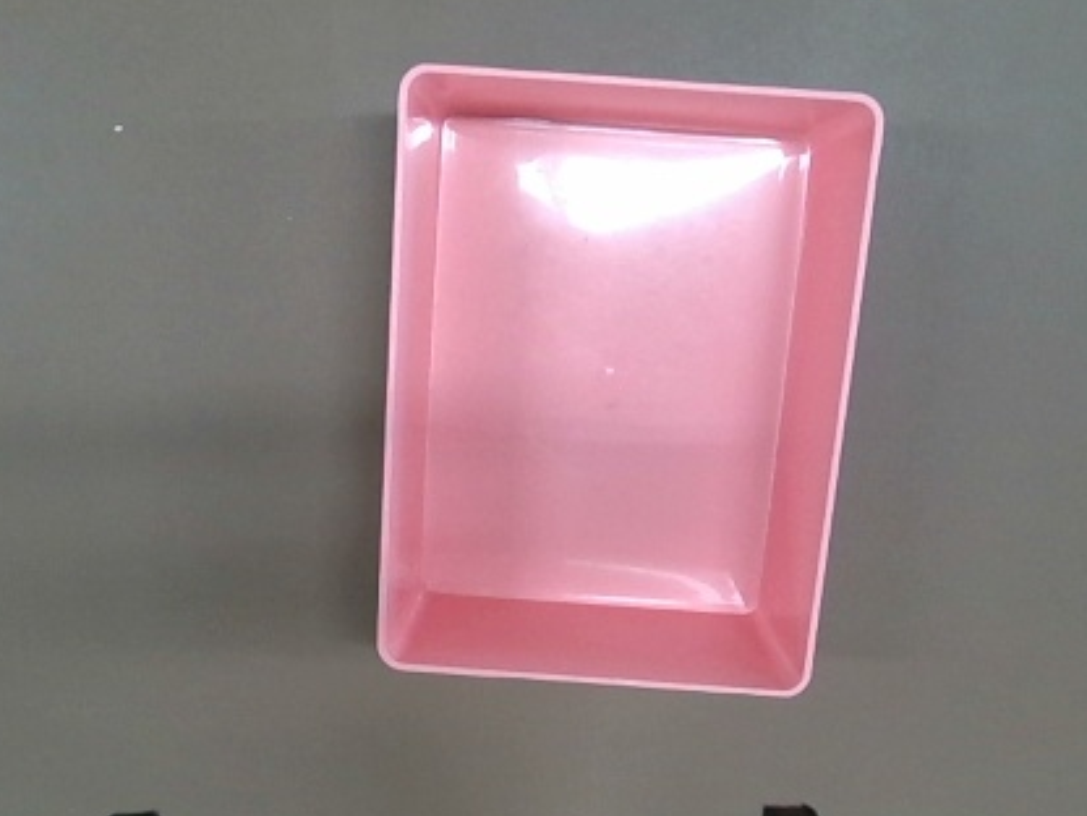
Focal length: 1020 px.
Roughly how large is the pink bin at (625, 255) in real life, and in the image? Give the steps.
Physical size: about 32.2 cm
Opposite edges: (602, 680), (643, 82)
Size in the image = sqrt((643 - 602)^2 + (680 - 82)^2) = 599 px
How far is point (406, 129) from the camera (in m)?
0.507
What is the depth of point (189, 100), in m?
0.594
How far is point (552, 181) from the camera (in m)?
0.601
